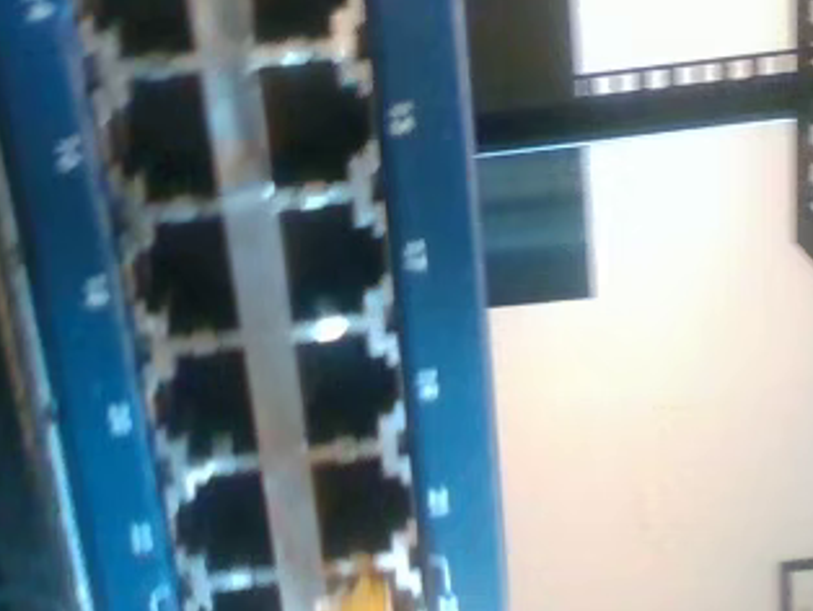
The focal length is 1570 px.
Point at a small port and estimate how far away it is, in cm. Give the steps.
Location: (317, 115)
Endpoints: (310, 62), (326, 180)
Size in the image = √((326 − 310)² + (180 − 62)²) = 119 px
Physical size ≈ 1.1 cm
Distance from the camera = focal length × physical size ÷ size in the image = 1570 × 1.1 ÷ 119 = 14.5 cm
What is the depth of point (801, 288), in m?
3.26
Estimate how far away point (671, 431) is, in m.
3.41
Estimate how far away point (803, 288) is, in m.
3.26
